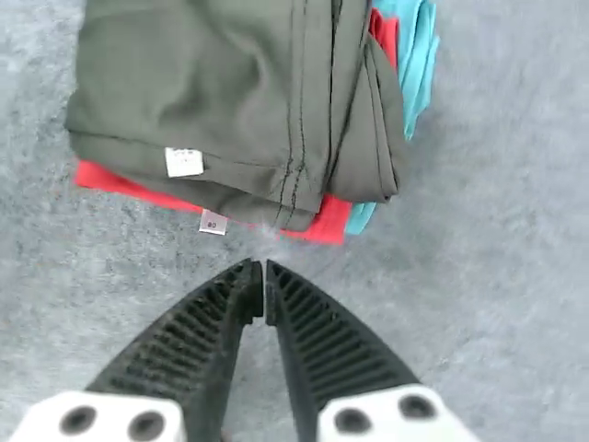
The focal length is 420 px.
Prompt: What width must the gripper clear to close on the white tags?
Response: 1.6 centimeters

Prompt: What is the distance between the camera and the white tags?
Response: Around 18.7 centimeters.

